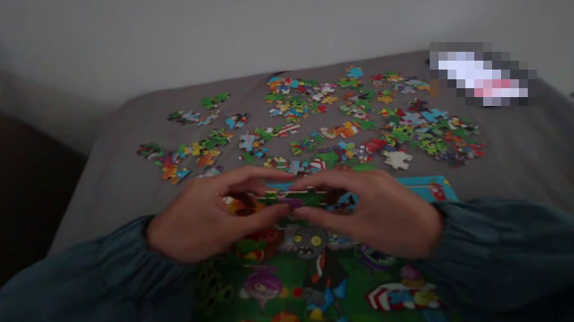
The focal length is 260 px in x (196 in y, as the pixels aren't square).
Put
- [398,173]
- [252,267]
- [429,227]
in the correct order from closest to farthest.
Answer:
[429,227] < [252,267] < [398,173]

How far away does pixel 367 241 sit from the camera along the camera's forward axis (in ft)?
0.71

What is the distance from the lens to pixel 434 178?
12.39 inches

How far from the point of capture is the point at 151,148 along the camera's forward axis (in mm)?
374

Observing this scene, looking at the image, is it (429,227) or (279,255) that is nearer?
(429,227)

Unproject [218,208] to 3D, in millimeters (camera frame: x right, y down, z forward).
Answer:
(-54, 48, 221)

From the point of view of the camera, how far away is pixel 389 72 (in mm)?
422

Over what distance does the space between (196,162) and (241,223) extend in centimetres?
16.7

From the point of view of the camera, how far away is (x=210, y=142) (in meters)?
0.37

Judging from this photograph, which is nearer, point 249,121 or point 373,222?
point 373,222

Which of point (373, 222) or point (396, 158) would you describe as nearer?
point (373, 222)

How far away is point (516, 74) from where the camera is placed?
0.36 meters

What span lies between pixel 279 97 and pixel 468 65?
0.33m

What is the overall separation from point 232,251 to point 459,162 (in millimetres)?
290

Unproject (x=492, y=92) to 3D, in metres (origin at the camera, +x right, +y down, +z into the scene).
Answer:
(0.331, -0.145, 0.388)

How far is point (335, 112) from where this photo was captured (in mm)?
386

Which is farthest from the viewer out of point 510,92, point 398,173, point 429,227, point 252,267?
point 510,92

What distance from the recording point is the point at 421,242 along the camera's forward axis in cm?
19.9

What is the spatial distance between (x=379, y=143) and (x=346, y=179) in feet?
0.53

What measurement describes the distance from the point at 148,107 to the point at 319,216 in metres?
0.37

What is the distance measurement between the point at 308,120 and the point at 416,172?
0.556 ft

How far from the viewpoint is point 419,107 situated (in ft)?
1.23

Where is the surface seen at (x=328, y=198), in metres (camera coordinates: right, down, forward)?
(0.038, 0.043, 0.247)
